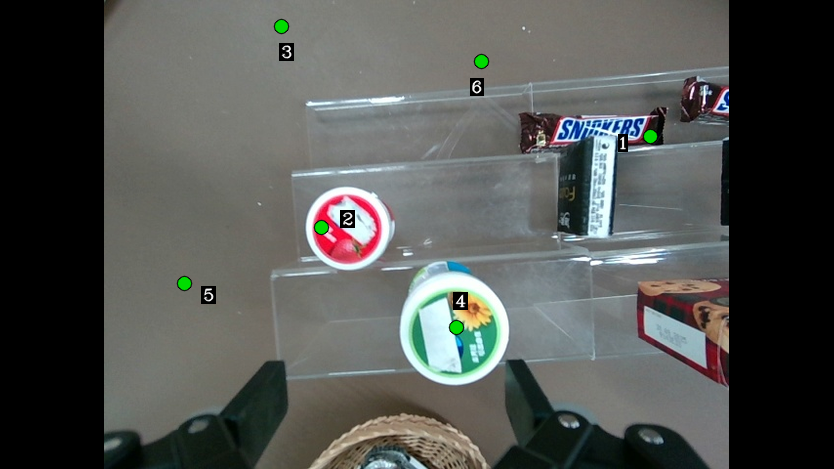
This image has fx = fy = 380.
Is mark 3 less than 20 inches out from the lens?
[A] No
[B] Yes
B

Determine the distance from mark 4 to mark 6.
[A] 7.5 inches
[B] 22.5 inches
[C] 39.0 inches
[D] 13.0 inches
D

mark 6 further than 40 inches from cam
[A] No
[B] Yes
A

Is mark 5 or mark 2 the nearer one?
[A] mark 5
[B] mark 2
B

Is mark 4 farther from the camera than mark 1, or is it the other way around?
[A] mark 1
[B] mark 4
A

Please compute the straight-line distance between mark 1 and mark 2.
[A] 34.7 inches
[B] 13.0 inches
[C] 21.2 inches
B

